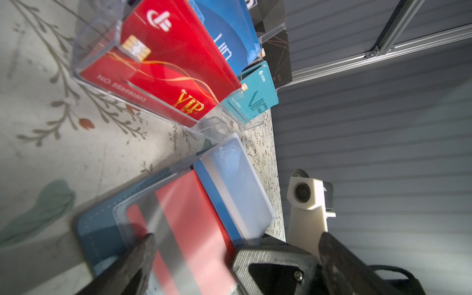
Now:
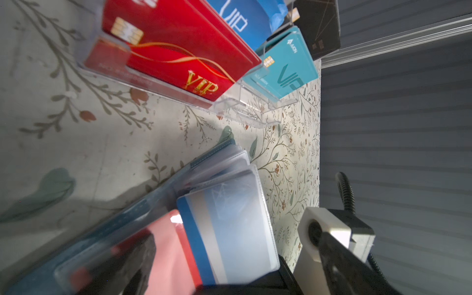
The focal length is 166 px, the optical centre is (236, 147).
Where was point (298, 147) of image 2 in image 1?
[261, 157]
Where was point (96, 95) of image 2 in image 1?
[94, 103]
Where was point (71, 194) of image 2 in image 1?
[71, 209]
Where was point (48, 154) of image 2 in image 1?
[46, 164]
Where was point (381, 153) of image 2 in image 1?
[322, 157]
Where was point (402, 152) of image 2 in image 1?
[336, 154]
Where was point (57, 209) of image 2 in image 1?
[56, 228]
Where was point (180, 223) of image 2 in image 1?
moved
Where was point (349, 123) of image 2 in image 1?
[295, 135]
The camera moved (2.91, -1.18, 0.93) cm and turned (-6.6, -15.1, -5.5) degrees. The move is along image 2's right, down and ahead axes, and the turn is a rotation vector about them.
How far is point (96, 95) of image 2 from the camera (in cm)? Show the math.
Same point in image 1: (94, 103)
Lens distortion: small
Corrected for the turn = (94, 103) rotated by (6.6, 15.1, 5.5) degrees = (158, 81)
Shift in x = 158 − 96 = 62 px
Pixels from centre = 158 − 236 = -78 px
Depth = (focal length × move right − pixels from centre × move ahead) / shift = (166 × 2.91 − (-78) × 0.93) / 62 = (483.06 − (-72.54)) / 62 = 555.6 / 62 = 9.0 cm
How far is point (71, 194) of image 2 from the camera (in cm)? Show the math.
Same point in image 1: (71, 209)
Lens distortion: small
Corrected for the turn = (71, 209) rotated by (6.6, 15.1, 5.5) degrees = (141, 168)
Shift in x = 141 − 71 = 70 px
Pixels from centre = 141 − 236 = -95 px
Depth = (focal length × move right − pixels from centre × move ahead) / shift = (166 × 2.91 − (-95) × 0.93) / 70 = (483.06 − (-88.35)) / 70 = 571.41 / 70 = 8.2 cm
